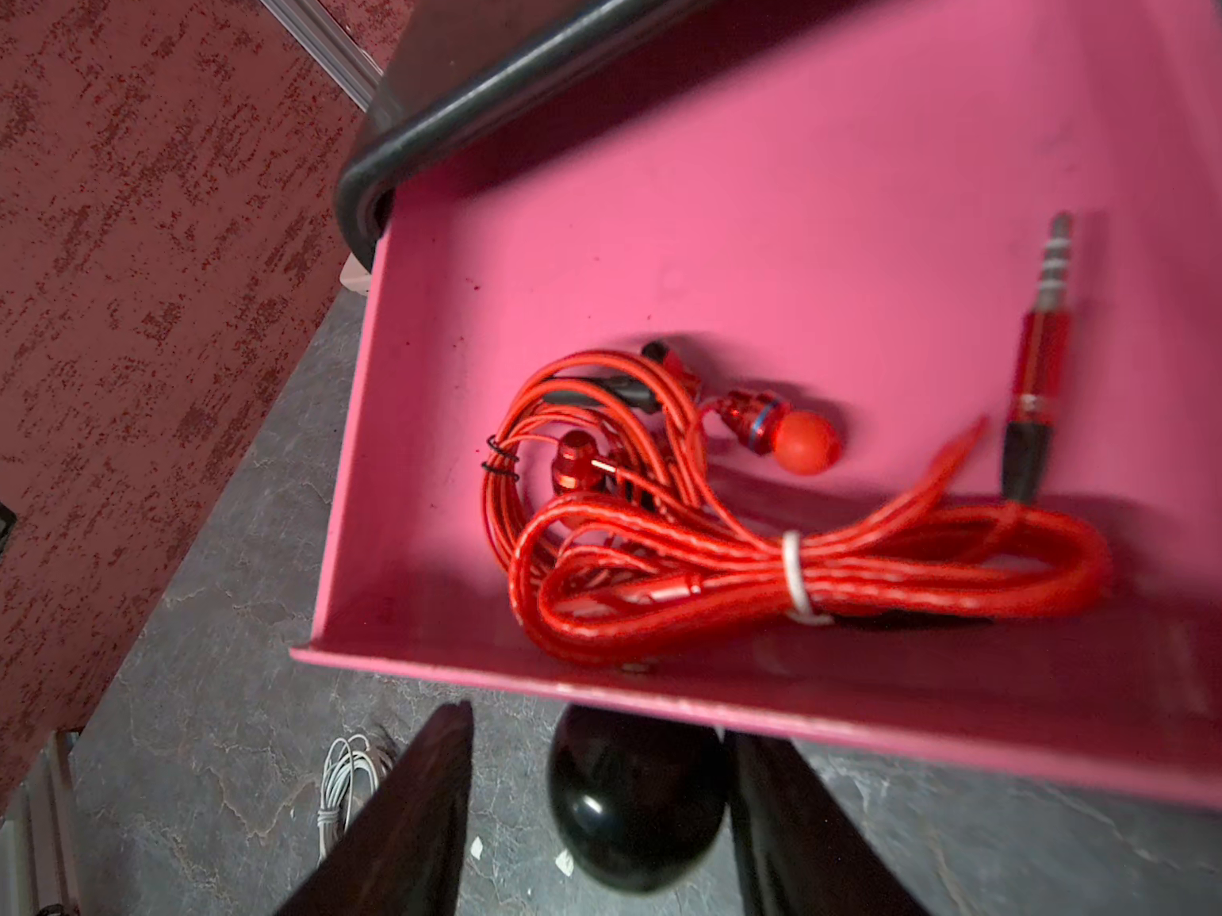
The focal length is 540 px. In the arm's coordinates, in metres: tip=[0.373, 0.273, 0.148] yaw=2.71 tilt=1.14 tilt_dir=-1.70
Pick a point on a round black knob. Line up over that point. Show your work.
Round black knob: pixel (633, 795)
Spot straight below the gripper: (591, 734)
Gap right in the picture ≈ 0.012 m
Gap up in the picture ≈ -0.009 m
Picture right, in the arm's axes = (cos(yaw), sin(yaw)) = (cos(2.71), sin(2.71)) = (-0.908, 0.418)
Picture up, in the arm's axes = (-sin(yaw), cos(yaw)) = (-0.418, -0.908)
Move = gap right × picture right + gap up × picture up = 0.012 × (-0.908, 0.418) + (-0.009) × (-0.418, -0.908) = (-0.007, 0.013) m
Goal = tip + move = (0.373, 0.273) + (-0.007, 0.013) = (0.366, 0.286) m
Distance to move = √((-0.007)² + 0.013²) = 0.015 m
Already lined up (within 0.02 m)? 0.015 < 0.02, so yes
